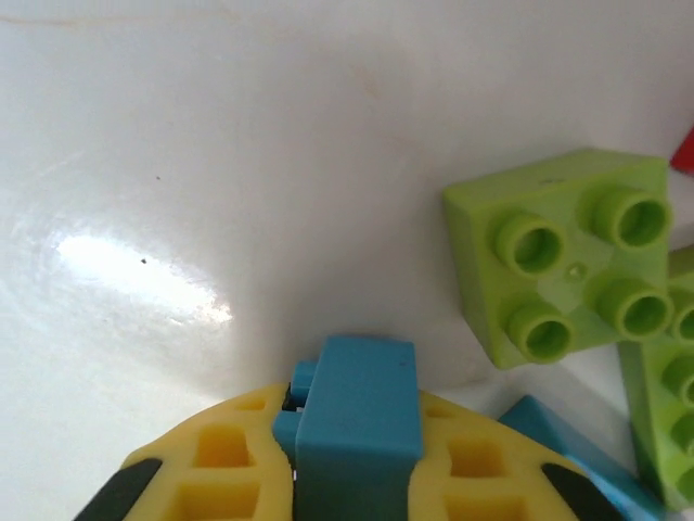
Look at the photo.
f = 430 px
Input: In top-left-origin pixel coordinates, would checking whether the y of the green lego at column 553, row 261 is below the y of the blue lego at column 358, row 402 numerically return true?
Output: yes
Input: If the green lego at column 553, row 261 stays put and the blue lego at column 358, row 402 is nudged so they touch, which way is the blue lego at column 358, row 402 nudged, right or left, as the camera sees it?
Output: right
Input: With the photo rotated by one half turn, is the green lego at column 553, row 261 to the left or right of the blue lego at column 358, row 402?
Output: left
